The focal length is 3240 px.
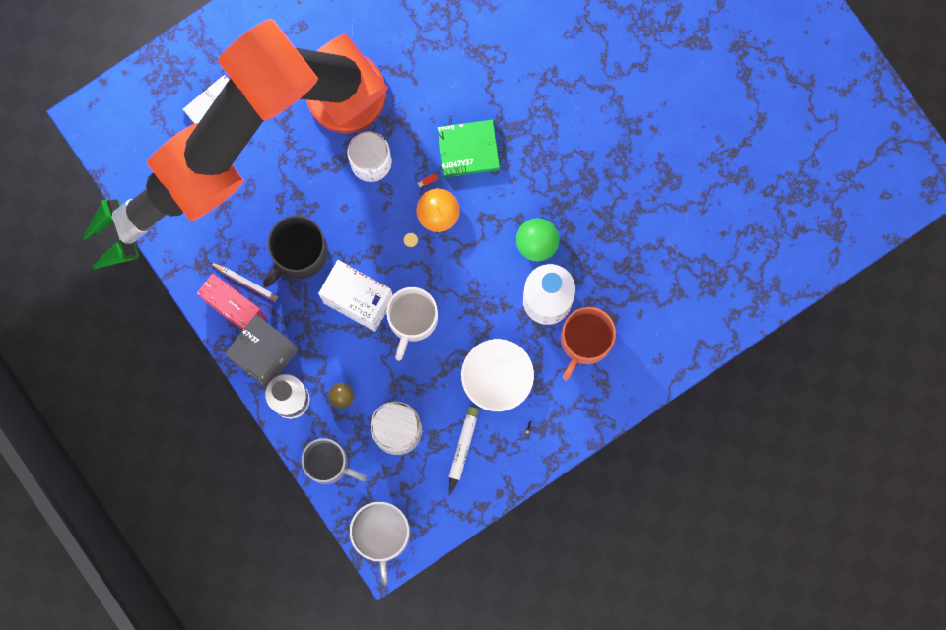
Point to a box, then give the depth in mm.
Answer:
(468, 148), 5040 mm

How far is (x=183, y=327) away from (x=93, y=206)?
0.267 m

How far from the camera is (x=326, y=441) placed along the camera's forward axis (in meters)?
4.970

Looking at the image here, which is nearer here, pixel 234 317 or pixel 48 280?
pixel 234 317

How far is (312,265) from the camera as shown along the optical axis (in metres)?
4.941

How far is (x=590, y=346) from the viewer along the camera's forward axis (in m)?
5.038

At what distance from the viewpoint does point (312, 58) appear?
458.6 cm

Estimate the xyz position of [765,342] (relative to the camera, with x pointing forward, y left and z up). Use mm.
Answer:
(5665, -510, -47)

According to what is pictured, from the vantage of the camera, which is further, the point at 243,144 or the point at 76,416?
the point at 76,416

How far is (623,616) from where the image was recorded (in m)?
5.626

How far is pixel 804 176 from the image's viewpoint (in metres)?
5.064

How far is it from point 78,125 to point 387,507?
769 millimetres

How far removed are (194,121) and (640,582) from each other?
120.5cm

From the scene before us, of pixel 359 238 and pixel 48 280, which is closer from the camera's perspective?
pixel 359 238

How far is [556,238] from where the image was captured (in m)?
5.005

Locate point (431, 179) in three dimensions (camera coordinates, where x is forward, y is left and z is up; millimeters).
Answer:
(5059, 65, 211)

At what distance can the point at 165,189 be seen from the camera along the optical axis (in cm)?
458.8

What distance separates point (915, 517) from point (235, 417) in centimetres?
119.7
